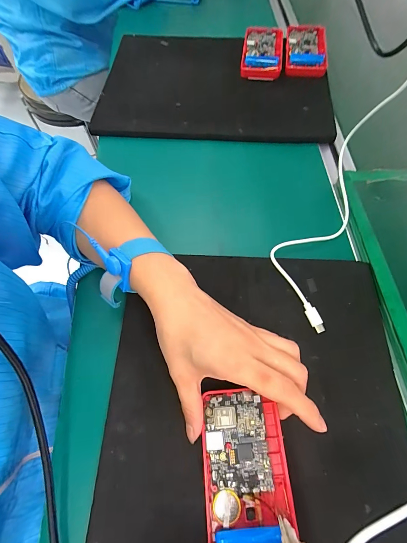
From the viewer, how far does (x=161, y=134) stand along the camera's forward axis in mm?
375

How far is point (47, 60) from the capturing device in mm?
663

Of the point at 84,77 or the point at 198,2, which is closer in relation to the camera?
the point at 198,2

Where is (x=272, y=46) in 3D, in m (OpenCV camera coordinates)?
(0.116, -0.381, 0.456)

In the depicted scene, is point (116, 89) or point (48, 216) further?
point (116, 89)

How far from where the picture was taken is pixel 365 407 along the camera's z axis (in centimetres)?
22.2

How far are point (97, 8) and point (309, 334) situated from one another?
71.3 centimetres

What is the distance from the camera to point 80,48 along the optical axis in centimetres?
66.8

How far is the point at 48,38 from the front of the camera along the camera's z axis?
0.63m

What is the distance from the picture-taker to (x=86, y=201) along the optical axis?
0.848ft

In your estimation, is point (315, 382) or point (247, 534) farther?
point (315, 382)

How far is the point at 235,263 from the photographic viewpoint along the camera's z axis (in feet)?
0.93

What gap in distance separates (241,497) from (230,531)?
0.067 feet

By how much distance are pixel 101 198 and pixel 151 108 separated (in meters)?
0.21

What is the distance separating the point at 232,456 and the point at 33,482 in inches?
8.24

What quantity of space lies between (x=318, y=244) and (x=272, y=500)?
241mm

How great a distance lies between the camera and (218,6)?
59.9cm

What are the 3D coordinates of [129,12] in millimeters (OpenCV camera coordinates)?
(-151, -530, 559)

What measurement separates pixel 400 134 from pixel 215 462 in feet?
3.02

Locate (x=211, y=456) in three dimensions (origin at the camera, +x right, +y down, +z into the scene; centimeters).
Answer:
(0.6, 14.2, 20.4)

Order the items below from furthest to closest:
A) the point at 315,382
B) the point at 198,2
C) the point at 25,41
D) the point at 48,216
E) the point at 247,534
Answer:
the point at 25,41
the point at 198,2
the point at 48,216
the point at 315,382
the point at 247,534

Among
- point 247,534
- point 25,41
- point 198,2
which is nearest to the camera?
point 247,534

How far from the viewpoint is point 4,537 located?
8.89 inches
